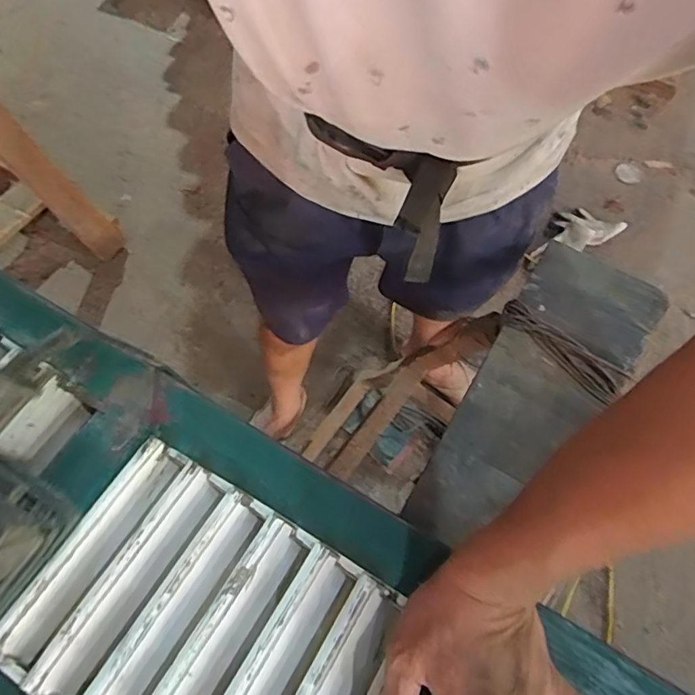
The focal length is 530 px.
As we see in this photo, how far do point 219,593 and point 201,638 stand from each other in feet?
0.097

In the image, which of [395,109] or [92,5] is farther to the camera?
[92,5]

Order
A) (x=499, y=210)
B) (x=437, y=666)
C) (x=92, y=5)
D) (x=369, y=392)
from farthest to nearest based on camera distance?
(x=92, y=5) > (x=369, y=392) > (x=499, y=210) > (x=437, y=666)

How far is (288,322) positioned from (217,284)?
2.377 feet

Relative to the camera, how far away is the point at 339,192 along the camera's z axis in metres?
0.509

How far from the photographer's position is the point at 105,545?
1.326 feet

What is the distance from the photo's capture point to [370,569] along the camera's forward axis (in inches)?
15.50

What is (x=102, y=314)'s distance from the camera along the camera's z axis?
1399 millimetres

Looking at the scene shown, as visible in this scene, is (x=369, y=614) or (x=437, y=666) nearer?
(x=437, y=666)

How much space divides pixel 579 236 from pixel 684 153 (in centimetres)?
76.2

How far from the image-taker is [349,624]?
37.2 cm

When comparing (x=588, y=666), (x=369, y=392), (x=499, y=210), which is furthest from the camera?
(x=369, y=392)

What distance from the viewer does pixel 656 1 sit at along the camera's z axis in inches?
8.34

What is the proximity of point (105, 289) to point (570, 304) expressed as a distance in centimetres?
123.8

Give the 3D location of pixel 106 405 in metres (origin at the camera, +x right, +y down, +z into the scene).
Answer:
(-0.203, 0.049, 0.447)

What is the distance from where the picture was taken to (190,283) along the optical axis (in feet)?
4.633

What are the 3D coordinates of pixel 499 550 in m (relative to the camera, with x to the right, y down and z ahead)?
(0.092, 0.123, 0.322)

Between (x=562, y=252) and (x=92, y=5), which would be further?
(x=92, y=5)

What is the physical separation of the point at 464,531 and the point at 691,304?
148.8cm

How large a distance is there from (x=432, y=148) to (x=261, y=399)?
0.941m

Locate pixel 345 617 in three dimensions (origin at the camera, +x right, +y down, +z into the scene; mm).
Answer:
(-1, 191, 375)

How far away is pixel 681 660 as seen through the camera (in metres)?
1.067

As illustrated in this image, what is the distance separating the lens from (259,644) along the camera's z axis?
1.202 ft
